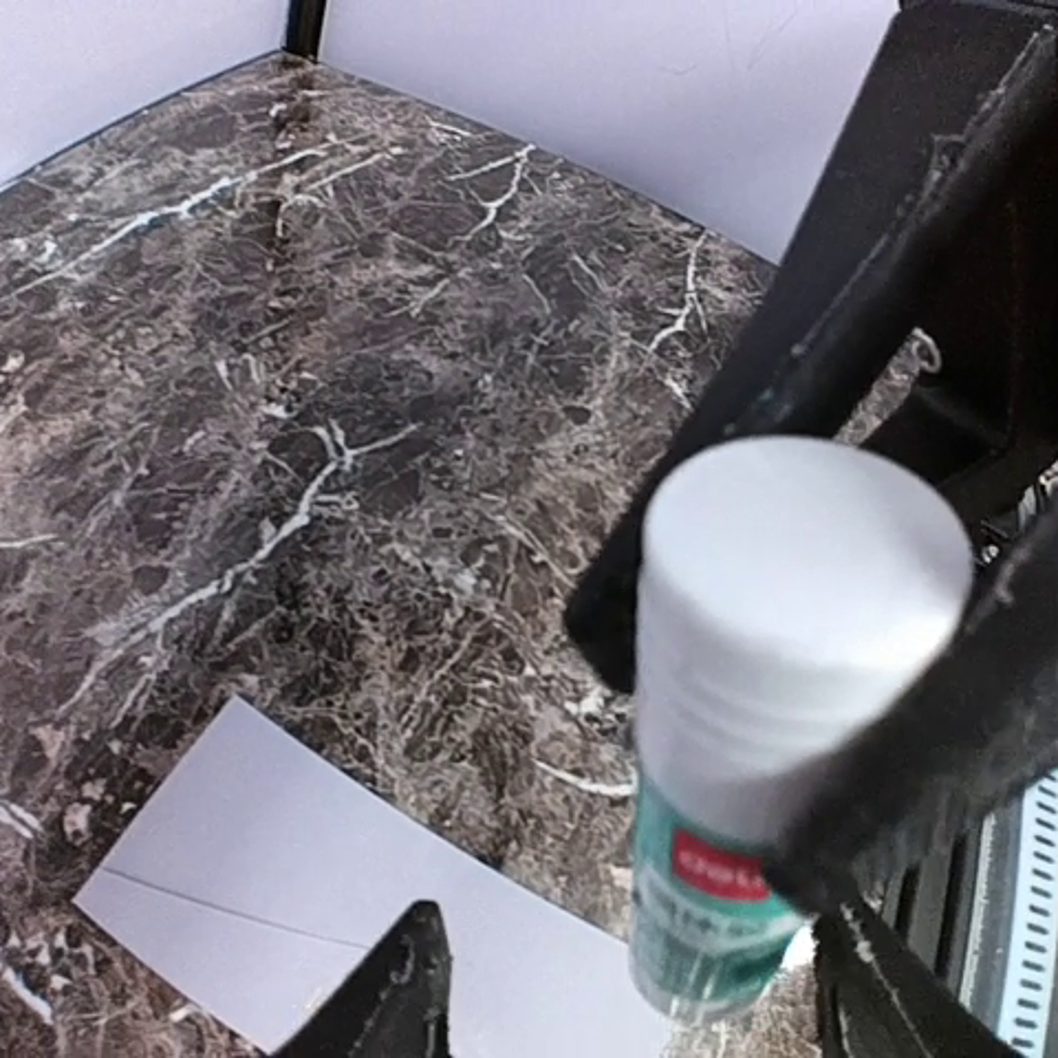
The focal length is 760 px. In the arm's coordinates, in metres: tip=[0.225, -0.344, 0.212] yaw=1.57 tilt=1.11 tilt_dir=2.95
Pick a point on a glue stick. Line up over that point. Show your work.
Glue stick: at (805, 567)
Where the gripper would land: (636, 934)
Error right in the picture ≈ -0.013 m, after correcting for the viewing angle (in raw pixels, the point is right of the landing spot)
Error up in the picture ≈ 0.014 m
Picture right, in the arm's axes = (cos(yaw), sin(yaw)) = (cos(1.57), sin(1.57)) = (0.001, 1.000)
Picture up, in the arm's axes = (-sin(yaw), cos(yaw)) = (-1.000, 0.001)
Move = error right · picture right + error up · picture up = -0.013 · (0.001, 1.000) + 0.014 · (-1.000, 0.001) = (-0.014, -0.013) m
Target = tip + move = (0.225, -0.344) + (-0.014, -0.013) = (0.211, -0.357) m
Distance to move = √((-0.014)² + (-0.013)²) = 0.019 m
Lined up before moving (within 0.02 m)? 0.019 < 0.02, so yes
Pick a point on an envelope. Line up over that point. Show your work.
Envelope: at (263, 869)
Where the gripper would land: (636, 934)
Error right in the picture ≈ -0.075 m
Error up in the picture ≈ 0.037 m
Picture right, in the arm's axes = (cos(yaw), sin(yaw)) = (cos(1.57), sin(1.57)) = (0.001, 1.000)
Picture up, in the arm's axes = (-sin(yaw), cos(yaw)) = (-1.000, 0.001)
Move = error right · picture right + error up · picture up = -0.075 · (0.001, 1.000) + 0.037 · (-1.000, 0.001) = (-0.037, -0.075) m
Target = tip + move = (0.225, -0.344) + (-0.037, -0.075) = (0.188, -0.419) m
Distance to move = √((-0.037)² + (-0.075)²) = 0.084 m
Lined up before moving (within 0.02 m)? 0.084 ≥ 0.02, so no
